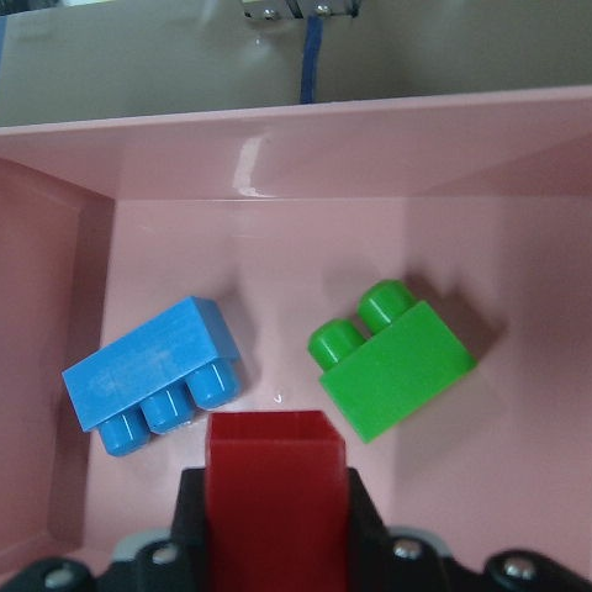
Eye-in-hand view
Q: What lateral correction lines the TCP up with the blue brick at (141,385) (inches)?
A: 2.4 inches to the left
